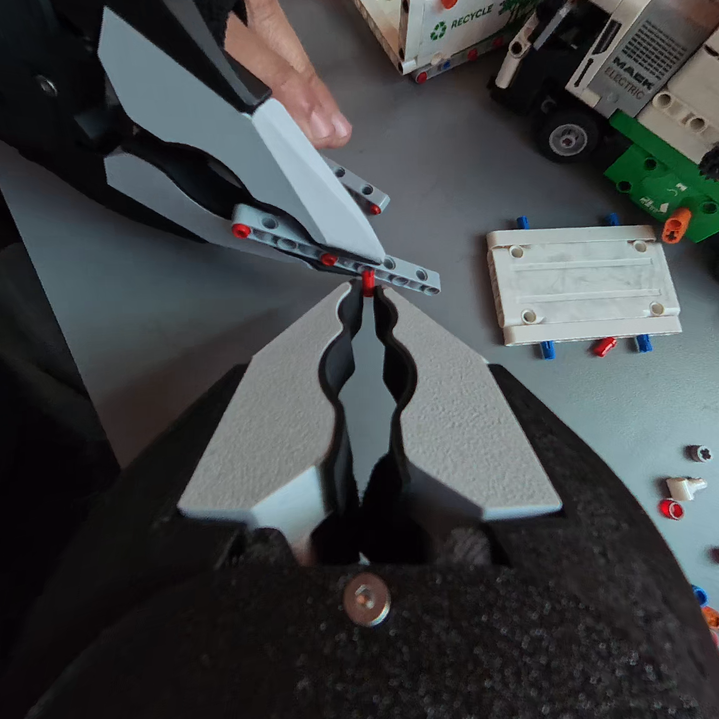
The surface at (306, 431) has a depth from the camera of 8.0 centimeters.
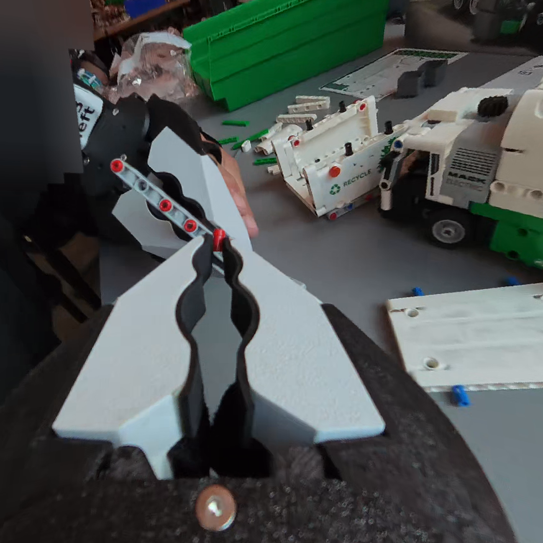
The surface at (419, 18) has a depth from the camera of 50.8 centimeters.
